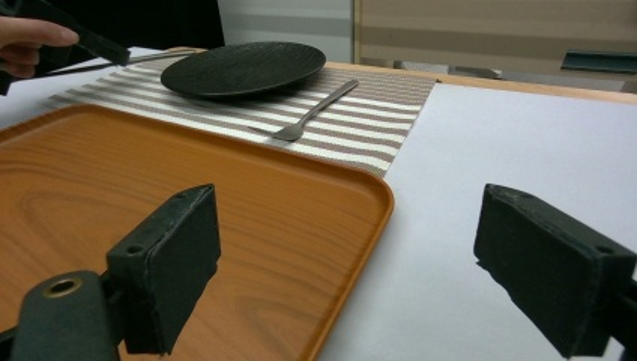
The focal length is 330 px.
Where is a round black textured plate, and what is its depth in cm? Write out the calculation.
Location: (244, 69)
Edges: (161, 80), (325, 58)
Apparent size = sqrt((325 - 161)^2 + (80 - 58)^2) = 165 px
Real size ≈ 20.3 cm
Depth = focal length * real size / apparent size = 330 * 20.3 / 165 = 40.6 cm
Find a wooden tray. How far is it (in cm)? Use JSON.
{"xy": [96, 161], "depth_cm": 28.2}
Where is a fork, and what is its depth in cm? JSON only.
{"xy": [290, 131], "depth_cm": 30.8}
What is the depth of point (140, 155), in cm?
28.5
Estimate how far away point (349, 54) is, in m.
1.476
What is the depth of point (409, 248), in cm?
18.8
